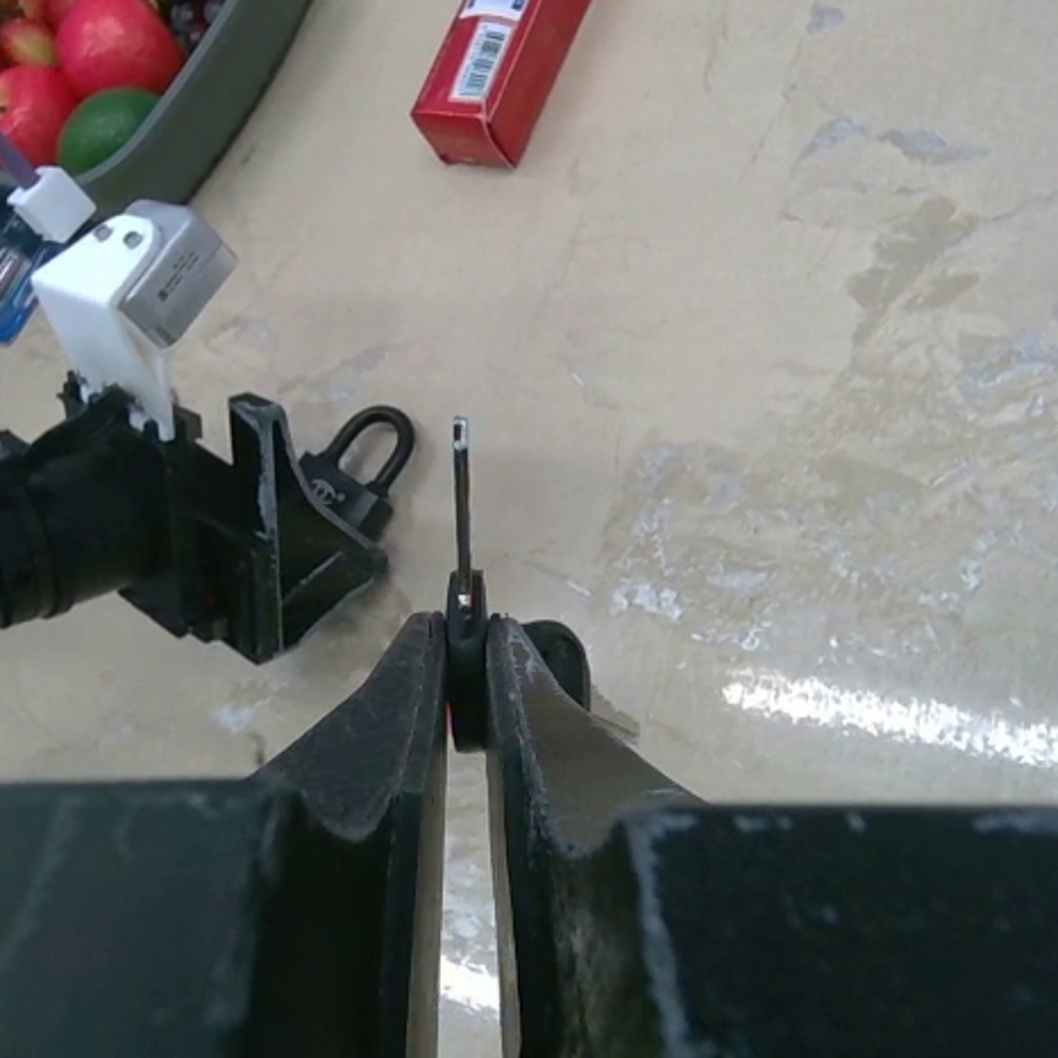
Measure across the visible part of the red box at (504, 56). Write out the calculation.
Actual size ≈ 6.0 cm
Edge pixels: (447, 31), (553, 78)
Apparent size = √((553 − 447)² + (78 − 31)²) = 116 px
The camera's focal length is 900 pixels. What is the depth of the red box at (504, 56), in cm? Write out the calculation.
Depth = focal length × actual size ÷ apparent size = 900 × 6.0 ÷ 116 = 46.6 cm
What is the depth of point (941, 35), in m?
0.40
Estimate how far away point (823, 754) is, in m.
0.32
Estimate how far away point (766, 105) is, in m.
0.42
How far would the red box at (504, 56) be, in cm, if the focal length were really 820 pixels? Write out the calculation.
Depth = focal length × actual size ÷ apparent size = 820 × 6.0 ÷ 116 = 42.4 cm
